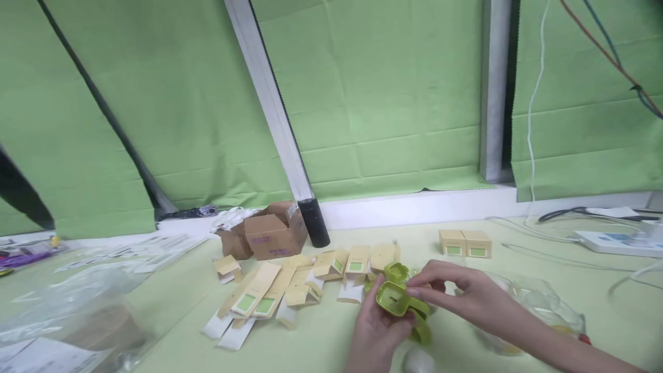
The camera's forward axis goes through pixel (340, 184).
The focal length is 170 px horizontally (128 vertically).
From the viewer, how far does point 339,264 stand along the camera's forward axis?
42.6cm

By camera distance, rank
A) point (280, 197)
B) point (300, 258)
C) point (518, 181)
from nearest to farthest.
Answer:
point (300, 258) → point (518, 181) → point (280, 197)

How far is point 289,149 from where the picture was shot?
0.67 metres

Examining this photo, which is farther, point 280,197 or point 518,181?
point 280,197

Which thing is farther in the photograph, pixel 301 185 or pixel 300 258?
pixel 301 185

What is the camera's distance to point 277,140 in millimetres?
664

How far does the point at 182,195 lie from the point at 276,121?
0.74 m

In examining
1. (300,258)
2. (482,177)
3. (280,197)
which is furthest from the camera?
(280,197)

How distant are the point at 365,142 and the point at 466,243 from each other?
52.9 cm

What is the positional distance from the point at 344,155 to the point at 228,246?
0.61 m

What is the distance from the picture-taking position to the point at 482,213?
63.6 centimetres

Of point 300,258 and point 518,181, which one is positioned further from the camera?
point 518,181

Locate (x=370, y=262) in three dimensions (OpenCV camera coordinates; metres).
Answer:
(0.073, 0.255, 0.406)

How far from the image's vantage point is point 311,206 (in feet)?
1.72

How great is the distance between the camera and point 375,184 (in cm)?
72.7

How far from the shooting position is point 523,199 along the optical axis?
1.902 ft

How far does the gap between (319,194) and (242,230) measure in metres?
0.35

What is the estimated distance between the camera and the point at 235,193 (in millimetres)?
846

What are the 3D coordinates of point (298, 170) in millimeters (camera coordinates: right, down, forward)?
(-179, -81, 696)

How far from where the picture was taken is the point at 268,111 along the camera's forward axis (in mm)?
626

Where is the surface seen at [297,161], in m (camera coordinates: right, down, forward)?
(-0.180, -0.126, 0.688)

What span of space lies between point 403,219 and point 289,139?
639 mm

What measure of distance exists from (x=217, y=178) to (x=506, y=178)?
1.25m
